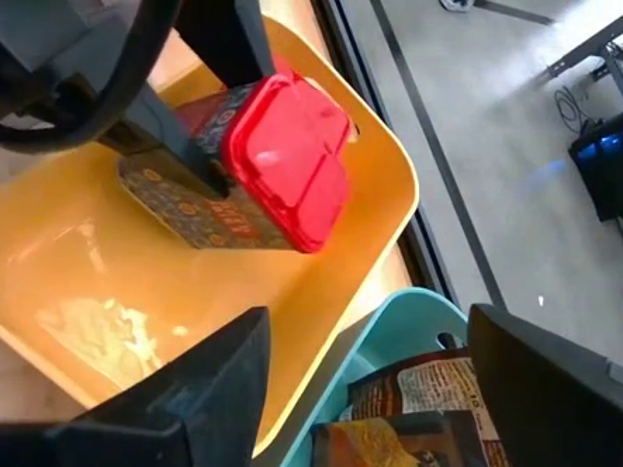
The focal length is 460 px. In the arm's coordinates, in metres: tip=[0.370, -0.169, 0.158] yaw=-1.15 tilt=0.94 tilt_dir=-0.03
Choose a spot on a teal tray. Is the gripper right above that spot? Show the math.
Teal tray: at (415, 317)
Going straight down, the gripper lands at: (186, 406)
Gap right in the picture ≈ 0.105 m
Gap up in the picture ≈ 0.049 m
Picture right, in the arm's axes = (cos(yaw), sin(yaw)) = (cos(-1.15), sin(-1.15)) = (0.408, -0.913)
Picture up, in the arm's axes = (-sin(yaw), cos(yaw)) = (0.913, 0.408)
Move = gap right · picture right + gap up · picture up = 0.105 · (0.408, -0.913) + 0.049 · (0.913, 0.408) = (0.088, -0.076) m
Goal = tip + move = (0.370, -0.169) + (0.088, -0.076) = (0.458, -0.245) m
Distance to move = √(0.088² + (-0.076)²) = 0.116 m
Lined up (within 0.02 m)? 0.116 ≥ 0.02, so no
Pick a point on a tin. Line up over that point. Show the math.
Tin: at (255, 162)
Going straight down, the gripper lands at: (186, 406)
Gap right in the picture ≈ -0.017 m (measured parallel to the ground, though from here the point appears right of the landing spot)
Gap up in the picture ≈ 0.070 m
Picture right, in the arm's axes = (cos(yaw), sin(yaw)) = (cos(-1.15), sin(-1.15)) = (0.408, -0.913)
Picture up, in the arm's axes = (-sin(yaw), cos(yaw)) = (0.913, 0.408)
Move = gap right · picture right + gap up · picture up = -0.017 · (0.408, -0.913) + 0.070 · (0.913, 0.408) = (0.057, 0.044) m
Goal = tip + move = (0.370, -0.169) + (0.057, 0.044) = (0.427, -0.125) m
Distance to move = √(0.057² + 0.044²) = 0.072 m
Lined up before the move (within 0.02 m)? 0.072 ≥ 0.02, so no
